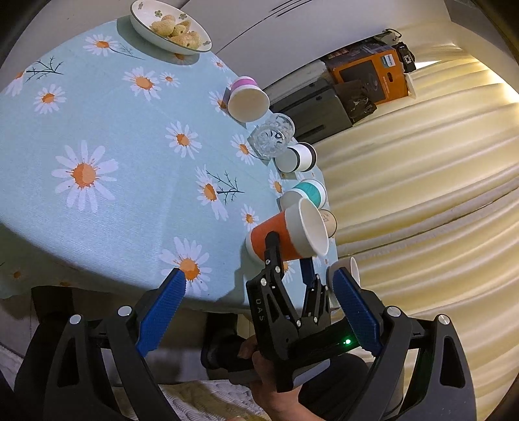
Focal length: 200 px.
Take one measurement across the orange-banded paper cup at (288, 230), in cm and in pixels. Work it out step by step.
Real size ≈ 10.4 cm
Edge pixels: (247, 236), (324, 225)
Size in the image = √((324 - 247)² + (236 - 225)²) = 78 px
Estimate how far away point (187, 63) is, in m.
0.270
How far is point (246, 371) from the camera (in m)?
0.199
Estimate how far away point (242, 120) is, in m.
0.349
